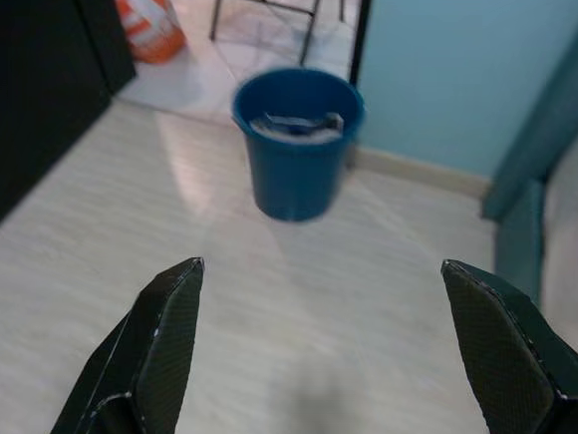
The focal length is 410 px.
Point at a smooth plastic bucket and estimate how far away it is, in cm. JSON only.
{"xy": [297, 143], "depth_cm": 78.7}
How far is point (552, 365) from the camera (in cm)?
6.9
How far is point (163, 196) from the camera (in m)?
1.03
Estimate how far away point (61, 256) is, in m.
0.91
